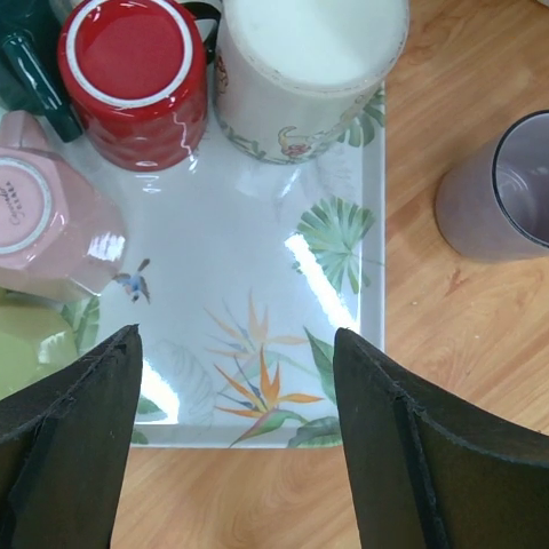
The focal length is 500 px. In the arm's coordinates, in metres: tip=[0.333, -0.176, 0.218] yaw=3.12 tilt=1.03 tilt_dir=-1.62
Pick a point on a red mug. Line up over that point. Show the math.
Red mug: at (133, 52)
Going straight down, the gripper lands at: (221, 344)
Offset right in the picture ≈ -0.053 m
Offset up in the picture ≈ 0.160 m
Picture right, in the arm's axes = (cos(yaw), sin(yaw)) = (cos(3.12), sin(3.12)) = (-1.000, 0.022)
Picture up, in the arm's axes = (-sin(yaw), cos(yaw)) = (-0.022, -1.000)
Move = offset right * picture right + offset up * picture up = -0.053 * (-1.000, 0.022) + 0.160 * (-0.022, -1.000) = (0.049, -0.161) m
New position = tip + move = (0.333, -0.176) + (0.049, -0.161) = (0.382, -0.337) m
Length of the move = sqrt(0.049^2 + (-0.161)^2) = 0.168 m
Lined up to begin with (within 0.02 m)? 0.168 >= 0.02, so no
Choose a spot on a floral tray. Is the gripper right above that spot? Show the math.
Floral tray: at (257, 235)
Going straight down, the gripper lands at: (221, 344)
Offset right in the picture ≈ 0.025 m
Offset up in the picture ≈ 0.079 m
Picture right, in the arm's axes = (cos(yaw), sin(yaw)) = (cos(3.12), sin(3.12)) = (-1.000, 0.022)
Picture up, in the arm's axes = (-sin(yaw), cos(yaw)) = (-0.022, -1.000)
Move = offset right * picture right + offset up * picture up = 0.025 * (-1.000, 0.022) + 0.079 * (-0.022, -1.000) = (-0.027, -0.078) m
New position = tip + move = (0.333, -0.176) + (-0.027, -0.078) = (0.306, -0.254) m
Length of the move = sqrt((-0.027)^2 + (-0.078)^2) = 0.083 m
Lined up (within 0.02 m)? 0.083 >= 0.02, so no
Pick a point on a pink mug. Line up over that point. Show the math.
Pink mug: at (38, 237)
Going straight down, the gripper lands at: (221, 344)
Offset right in the picture ≈ -0.091 m
Offset up in the picture ≈ 0.049 m
Picture right, in the arm's axes = (cos(yaw), sin(yaw)) = (cos(3.12), sin(3.12)) = (-1.000, 0.022)
Picture up, in the arm's axes = (-sin(yaw), cos(yaw)) = (-0.022, -1.000)
Move = offset right * picture right + offset up * picture up = -0.091 * (-1.000, 0.022) + 0.049 * (-0.022, -1.000) = (0.090, -0.051) m
New position = tip + move = (0.333, -0.176) + (0.090, -0.051) = (0.423, -0.227) m
Length of the move = sqrt(0.090^2 + (-0.051)^2) = 0.103 m
Lined up to begin with (within 0.02 m)? 0.103 >= 0.02, so no
